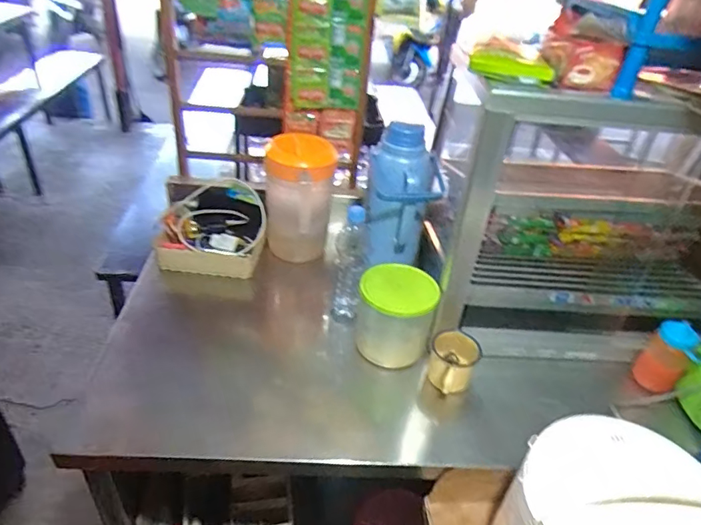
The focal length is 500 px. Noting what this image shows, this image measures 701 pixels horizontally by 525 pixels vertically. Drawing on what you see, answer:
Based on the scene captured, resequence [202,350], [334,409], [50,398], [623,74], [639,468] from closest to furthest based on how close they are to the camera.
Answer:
[639,468] → [623,74] → [202,350] → [334,409] → [50,398]

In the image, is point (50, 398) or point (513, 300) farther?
point (50, 398)

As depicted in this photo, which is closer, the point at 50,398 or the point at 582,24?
the point at 582,24

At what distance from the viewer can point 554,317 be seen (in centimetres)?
96.7

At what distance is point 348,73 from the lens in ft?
3.58

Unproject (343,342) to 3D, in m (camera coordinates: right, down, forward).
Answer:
(-0.015, 0.167, 1.057)

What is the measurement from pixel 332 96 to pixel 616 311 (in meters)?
0.74

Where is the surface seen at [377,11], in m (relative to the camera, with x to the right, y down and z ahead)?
(0.054, -0.506, 1.014)

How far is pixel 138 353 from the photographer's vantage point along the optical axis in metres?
1.15

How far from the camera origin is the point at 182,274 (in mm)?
1119

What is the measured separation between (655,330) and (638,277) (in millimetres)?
116

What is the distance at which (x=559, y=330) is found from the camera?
976 mm

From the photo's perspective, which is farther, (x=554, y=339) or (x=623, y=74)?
(x=554, y=339)

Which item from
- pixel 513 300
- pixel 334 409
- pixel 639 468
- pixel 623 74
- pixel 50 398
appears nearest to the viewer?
pixel 639 468

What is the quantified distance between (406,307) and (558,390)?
0.39m

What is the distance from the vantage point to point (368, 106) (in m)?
1.21

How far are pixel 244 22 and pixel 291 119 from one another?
0.23m

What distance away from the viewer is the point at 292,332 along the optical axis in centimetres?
132.7

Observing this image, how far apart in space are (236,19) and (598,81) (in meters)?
0.77

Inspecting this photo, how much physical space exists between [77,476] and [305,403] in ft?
2.97

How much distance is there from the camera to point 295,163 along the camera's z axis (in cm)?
104.2

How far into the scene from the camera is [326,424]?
1.28 metres

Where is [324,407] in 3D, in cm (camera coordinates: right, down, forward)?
(-6.9, 37.9, 131.4)
